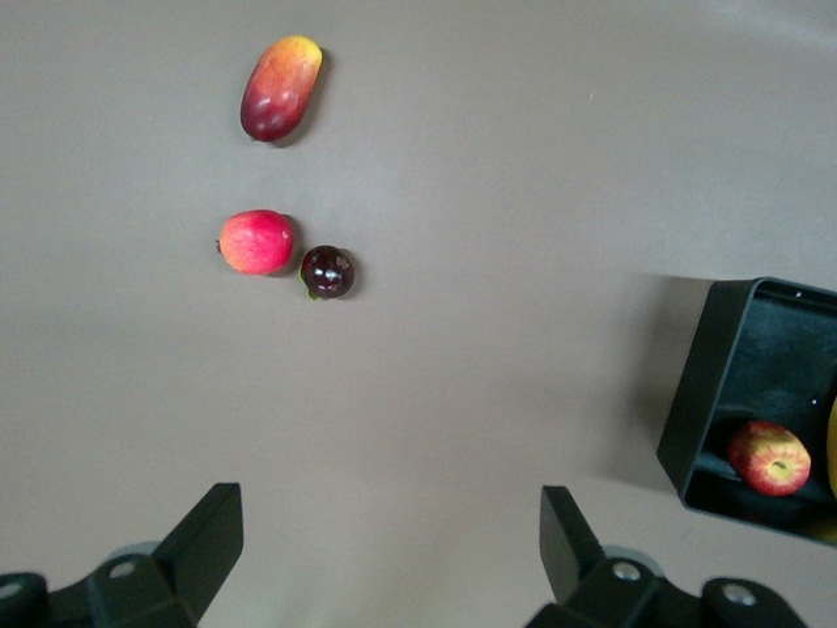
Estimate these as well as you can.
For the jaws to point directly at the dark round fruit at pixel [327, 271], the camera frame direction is up.
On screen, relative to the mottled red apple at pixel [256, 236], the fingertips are lower.
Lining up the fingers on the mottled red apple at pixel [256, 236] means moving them 6.7 in left and 4.7 in up.
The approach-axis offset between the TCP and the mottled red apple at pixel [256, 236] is 15.6 in.
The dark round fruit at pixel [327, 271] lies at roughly 22.1 in from the camera.
